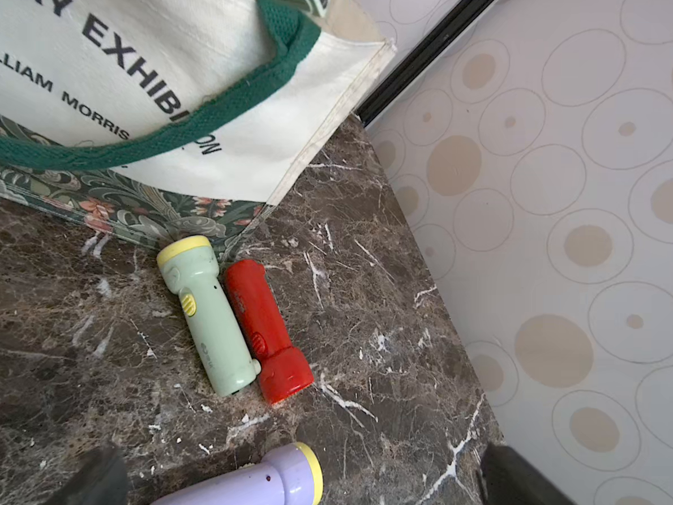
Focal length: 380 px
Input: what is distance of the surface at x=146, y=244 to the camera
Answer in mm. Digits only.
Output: 315
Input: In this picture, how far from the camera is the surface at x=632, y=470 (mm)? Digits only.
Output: 562
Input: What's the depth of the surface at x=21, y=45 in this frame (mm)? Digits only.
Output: 169
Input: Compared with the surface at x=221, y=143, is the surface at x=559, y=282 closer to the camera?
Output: nope
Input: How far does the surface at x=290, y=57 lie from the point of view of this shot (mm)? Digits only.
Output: 167
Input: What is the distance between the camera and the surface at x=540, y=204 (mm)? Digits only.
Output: 644
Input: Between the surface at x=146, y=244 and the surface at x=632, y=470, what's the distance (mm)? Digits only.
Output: 682
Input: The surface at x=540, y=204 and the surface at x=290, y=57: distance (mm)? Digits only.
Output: 588
